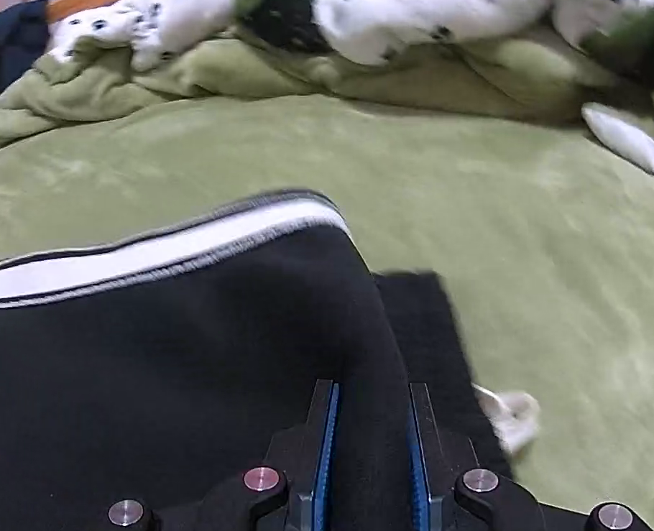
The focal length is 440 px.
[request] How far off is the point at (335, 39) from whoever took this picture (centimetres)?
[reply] 54.1 cm
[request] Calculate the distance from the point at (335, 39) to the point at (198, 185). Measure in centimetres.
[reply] 27.7 cm
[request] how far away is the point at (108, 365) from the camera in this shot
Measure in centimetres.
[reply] 16.0 cm
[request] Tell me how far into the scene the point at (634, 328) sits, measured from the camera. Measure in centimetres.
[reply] 24.4 cm
